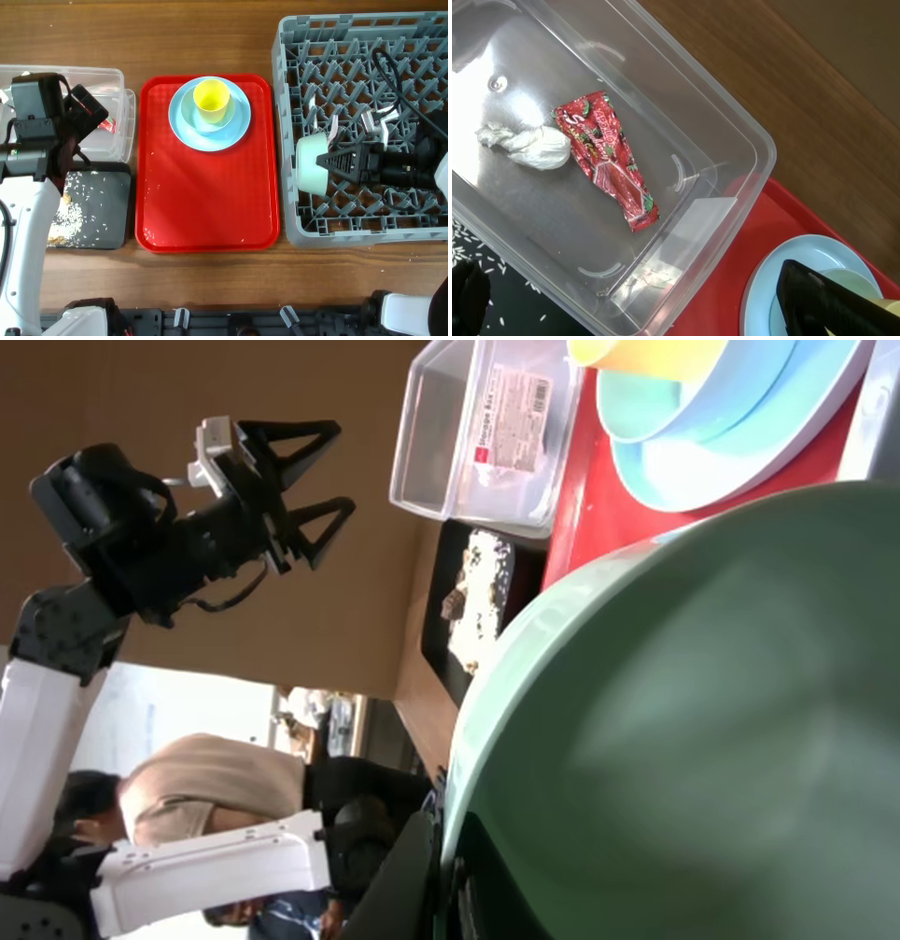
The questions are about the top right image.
In this picture, how far from the camera is the white tissue at (525, 146)?
(1) 0.247 metres
(2) 0.367 metres
Answer: 1
Is the tub at (726, 121) on the gripper's line, within 0.03 metres?
(1) Yes
(2) No
Answer: 2
Is the robot's tool lined up with the red-and-white wrapper at (609, 159), allowing 0.03 metres of error?
(1) Yes
(2) No
Answer: 2
